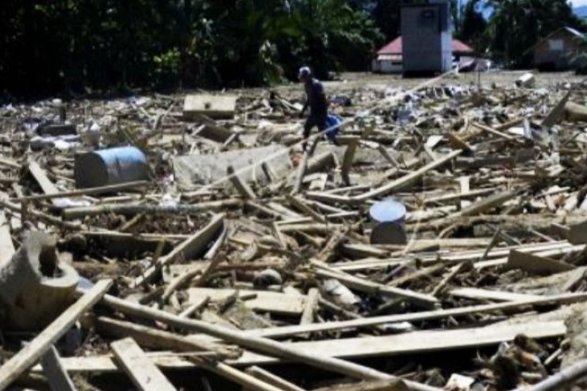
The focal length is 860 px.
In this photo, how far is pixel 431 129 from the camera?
13813mm

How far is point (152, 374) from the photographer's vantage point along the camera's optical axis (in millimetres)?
4381

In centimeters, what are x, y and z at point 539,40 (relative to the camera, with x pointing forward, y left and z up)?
(6179, -1789, 1130)

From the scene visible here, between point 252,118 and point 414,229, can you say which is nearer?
point 414,229

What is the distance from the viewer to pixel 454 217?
7.96m

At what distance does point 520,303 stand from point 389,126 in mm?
9129

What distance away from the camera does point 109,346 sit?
16.6 ft

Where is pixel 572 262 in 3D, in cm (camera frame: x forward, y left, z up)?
(643, -212, -51)

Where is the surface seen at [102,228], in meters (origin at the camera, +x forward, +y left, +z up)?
(7.78, 1.71, -0.30)

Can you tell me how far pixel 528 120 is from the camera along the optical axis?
41.6 ft

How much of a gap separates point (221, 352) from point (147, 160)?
20.2 feet

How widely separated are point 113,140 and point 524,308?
8617 mm

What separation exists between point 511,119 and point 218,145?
4783mm

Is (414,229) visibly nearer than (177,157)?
Yes

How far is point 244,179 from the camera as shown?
9730 mm

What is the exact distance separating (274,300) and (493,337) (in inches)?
64.0

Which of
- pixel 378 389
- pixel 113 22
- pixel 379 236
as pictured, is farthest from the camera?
pixel 113 22

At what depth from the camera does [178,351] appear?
190 inches

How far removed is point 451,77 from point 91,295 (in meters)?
26.7

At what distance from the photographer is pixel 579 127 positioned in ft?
44.3

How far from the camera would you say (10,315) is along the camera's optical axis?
207 inches

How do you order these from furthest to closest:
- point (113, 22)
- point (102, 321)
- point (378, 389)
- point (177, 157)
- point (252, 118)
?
point (113, 22)
point (252, 118)
point (177, 157)
point (102, 321)
point (378, 389)

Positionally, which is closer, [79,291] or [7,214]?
[79,291]
